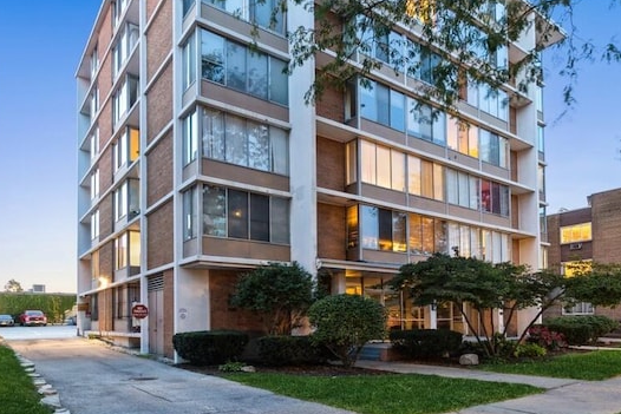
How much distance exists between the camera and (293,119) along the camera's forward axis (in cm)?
2043

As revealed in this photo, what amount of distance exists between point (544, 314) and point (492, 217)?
1092 cm

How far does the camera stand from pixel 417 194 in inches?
973

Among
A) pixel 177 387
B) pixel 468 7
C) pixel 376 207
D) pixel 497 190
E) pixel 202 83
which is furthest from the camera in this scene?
pixel 497 190

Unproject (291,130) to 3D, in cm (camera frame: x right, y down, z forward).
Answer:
(-71, -277, 2053)

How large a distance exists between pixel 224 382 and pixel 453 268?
26.1 ft

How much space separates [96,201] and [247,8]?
58.0 ft

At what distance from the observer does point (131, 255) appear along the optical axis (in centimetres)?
2540

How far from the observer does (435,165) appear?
85.0 ft

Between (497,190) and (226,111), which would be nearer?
(226,111)

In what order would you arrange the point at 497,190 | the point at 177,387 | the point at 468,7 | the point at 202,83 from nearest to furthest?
the point at 468,7, the point at 177,387, the point at 202,83, the point at 497,190

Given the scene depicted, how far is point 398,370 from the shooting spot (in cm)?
1537

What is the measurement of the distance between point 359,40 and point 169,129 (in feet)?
37.9

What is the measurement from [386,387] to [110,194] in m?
21.8

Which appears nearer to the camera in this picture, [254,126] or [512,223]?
[254,126]

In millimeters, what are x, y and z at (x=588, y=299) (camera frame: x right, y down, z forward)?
(8883, 2941, 18257)

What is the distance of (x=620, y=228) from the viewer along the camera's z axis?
38.8 meters

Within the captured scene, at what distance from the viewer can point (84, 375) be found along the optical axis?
14.2 meters

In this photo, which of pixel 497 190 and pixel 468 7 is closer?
pixel 468 7

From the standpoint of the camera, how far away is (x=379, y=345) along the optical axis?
20031 mm

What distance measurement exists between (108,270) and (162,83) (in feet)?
40.0

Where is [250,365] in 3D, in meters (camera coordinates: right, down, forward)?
(-1.71, 4.55, 16.40)

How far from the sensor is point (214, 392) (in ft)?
37.4
